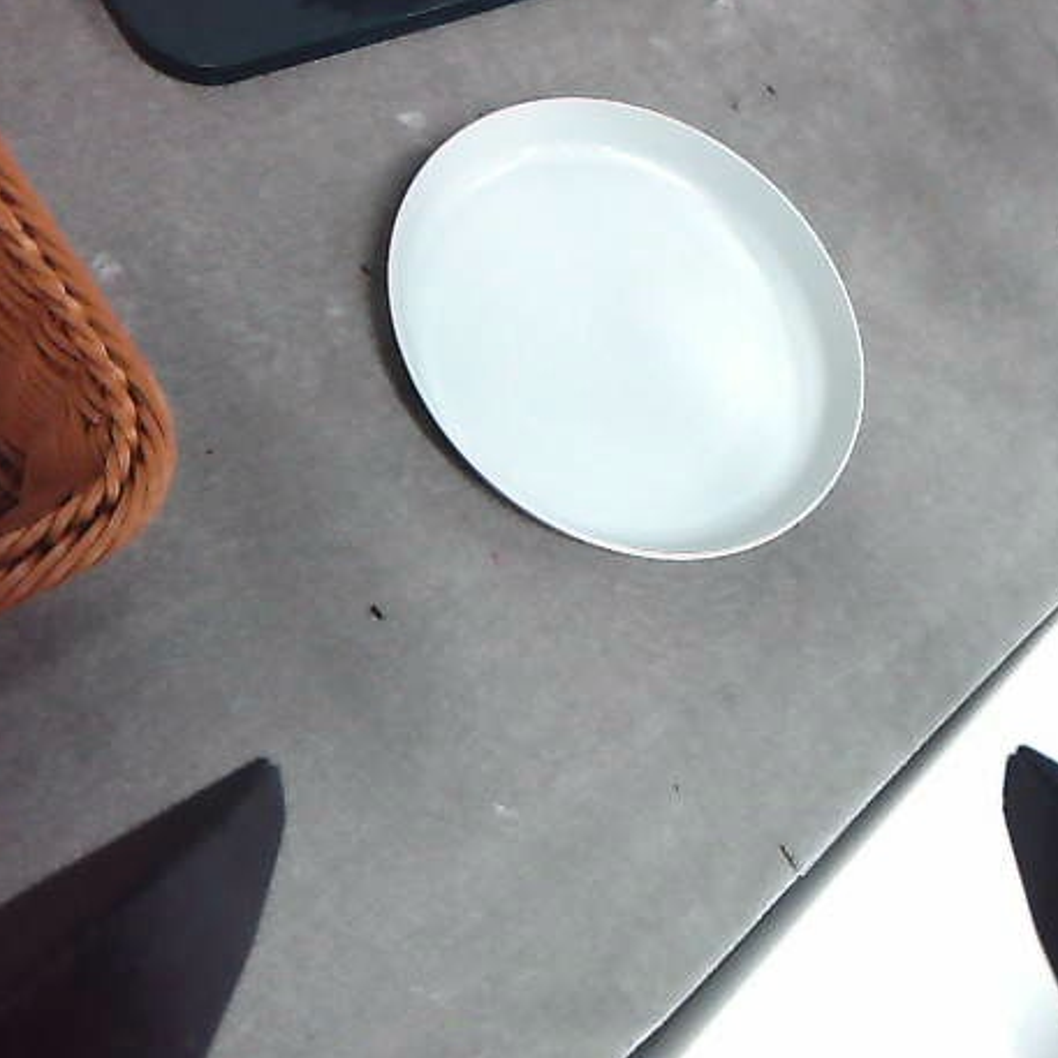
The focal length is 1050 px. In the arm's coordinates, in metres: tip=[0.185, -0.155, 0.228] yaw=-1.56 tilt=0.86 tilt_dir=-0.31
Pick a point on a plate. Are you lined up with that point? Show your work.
Plate: at (623, 320)
Where the gripper would land if it went straight down: (403, 932)
Offset right in the picture: about 0.060 m
Offset up in the picture: about 0.217 m
Picture right, in the arm's axes = (cos(yaw), sin(yaw)) = (cos(-1.56), sin(-1.56)) = (0.011, -1.000)
Picture up, in the arm's axes = (-sin(yaw), cos(yaw)) = (1.000, 0.011)
Move = offset right * picture right + offset up * picture up = 0.060 * (0.011, -1.000) + 0.217 * (1.000, 0.011) = (0.218, -0.058) m
Goal = tip + move = (0.185, -0.155) + (0.218, -0.058) = (0.403, -0.213) m
Length of the move = sqrt(0.218^2 + (-0.058)^2) = 0.226 m
Lined up (within 0.02 m)? 0.226 >= 0.02, so no
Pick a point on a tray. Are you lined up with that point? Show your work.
Tray: at (239, 19)
Where the gripper would land if it went straight down: (403, 932)
Offset right in the picture: about -0.088 m
Offset up in the picture: about 0.298 m
Picture right, in the arm's axes = (cos(yaw), sin(yaw)) = (cos(-1.56), sin(-1.56)) = (0.011, -1.000)
Picture up, in the arm's axes = (-sin(yaw), cos(yaw)) = (1.000, 0.011)
Move = offset right * picture right + offset up * picture up = -0.088 * (0.011, -1.000) + 0.298 * (1.000, 0.011) = (0.297, 0.091) m
Goal = tip + move = (0.185, -0.155) + (0.297, 0.091) = (0.482, -0.064) m
Length of the move = sqrt(0.297^2 + 0.091^2) = 0.311 m
Lined up (within 0.02 m)? 0.311 >= 0.02, so no
